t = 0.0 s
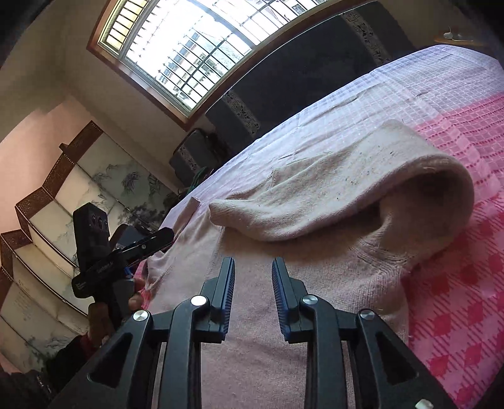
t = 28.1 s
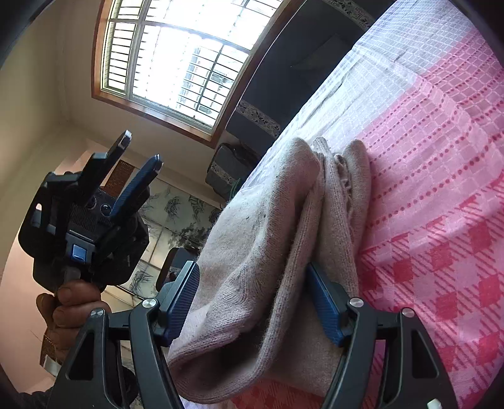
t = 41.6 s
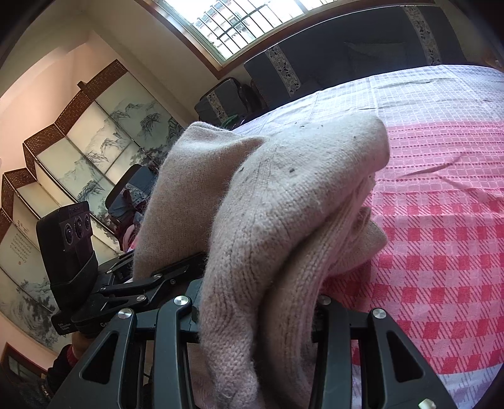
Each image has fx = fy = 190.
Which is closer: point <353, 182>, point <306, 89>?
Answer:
point <353, 182>
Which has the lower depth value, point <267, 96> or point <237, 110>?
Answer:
point <267, 96>
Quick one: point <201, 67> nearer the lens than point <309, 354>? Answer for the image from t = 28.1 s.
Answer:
No
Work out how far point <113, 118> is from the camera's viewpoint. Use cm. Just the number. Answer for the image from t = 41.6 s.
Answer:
145.3
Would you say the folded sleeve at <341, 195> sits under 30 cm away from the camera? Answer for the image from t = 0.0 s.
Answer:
Yes
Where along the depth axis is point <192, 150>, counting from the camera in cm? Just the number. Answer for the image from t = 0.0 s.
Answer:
163.0
